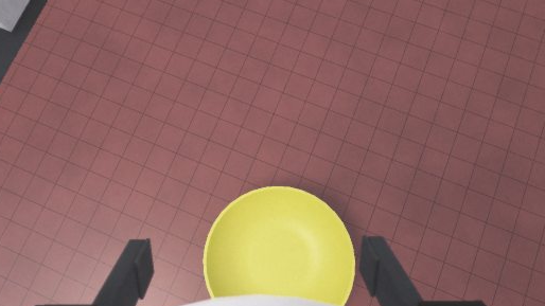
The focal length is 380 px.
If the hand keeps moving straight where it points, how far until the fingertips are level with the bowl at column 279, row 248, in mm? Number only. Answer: 235
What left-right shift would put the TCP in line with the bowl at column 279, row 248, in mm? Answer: right by 29
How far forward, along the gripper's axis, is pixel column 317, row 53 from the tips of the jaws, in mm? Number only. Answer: 361
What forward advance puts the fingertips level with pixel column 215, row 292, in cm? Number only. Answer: 18.9
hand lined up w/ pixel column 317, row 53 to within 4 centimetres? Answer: Nope
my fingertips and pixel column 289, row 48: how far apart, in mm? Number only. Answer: 374
